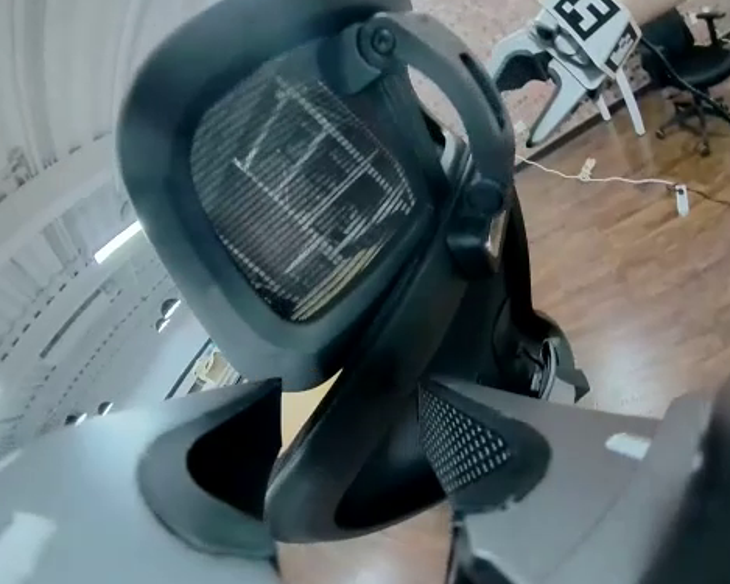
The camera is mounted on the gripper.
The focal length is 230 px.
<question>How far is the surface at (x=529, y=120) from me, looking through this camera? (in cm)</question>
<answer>Looking through the camera, the surface at (x=529, y=120) is about 161.7 cm away.</answer>
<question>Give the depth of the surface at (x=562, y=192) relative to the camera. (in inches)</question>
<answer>The estimated depth of the surface at (x=562, y=192) from the camera is 56.4 in.</answer>
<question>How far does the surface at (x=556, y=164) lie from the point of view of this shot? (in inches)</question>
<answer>The distance from the camera to the surface at (x=556, y=164) is 61.4 in.</answer>
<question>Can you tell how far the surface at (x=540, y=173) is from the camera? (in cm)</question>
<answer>The surface at (x=540, y=173) appears at a camera distance of 170.6 cm.</answer>
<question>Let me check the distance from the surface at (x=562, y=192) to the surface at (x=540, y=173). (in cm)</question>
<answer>Taking depth into account, the surface at (x=562, y=192) and the surface at (x=540, y=173) are 41.2 cm apart.</answer>
